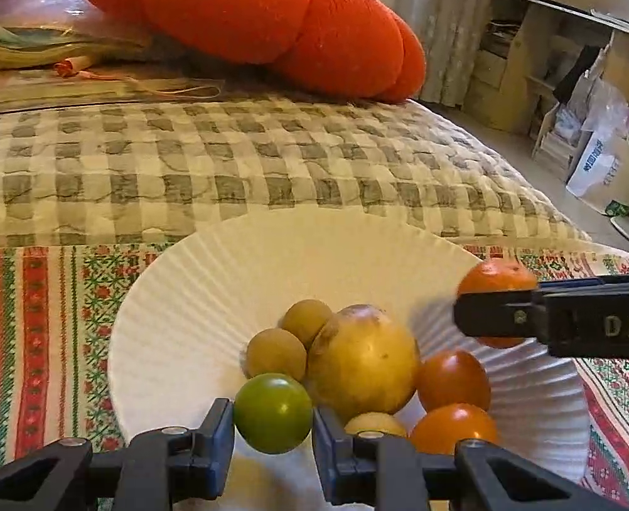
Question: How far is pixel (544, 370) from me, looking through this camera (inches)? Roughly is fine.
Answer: Approximately 8 in

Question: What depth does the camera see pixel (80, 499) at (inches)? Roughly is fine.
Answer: Approximately 3 in

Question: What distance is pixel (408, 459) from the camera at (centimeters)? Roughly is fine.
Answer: Approximately 9 cm

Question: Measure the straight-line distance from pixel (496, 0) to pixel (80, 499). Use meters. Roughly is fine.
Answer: Approximately 2.59 m

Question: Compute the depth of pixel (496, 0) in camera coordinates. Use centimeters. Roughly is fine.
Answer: Approximately 202 cm

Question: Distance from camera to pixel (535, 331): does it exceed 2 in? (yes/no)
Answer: Yes

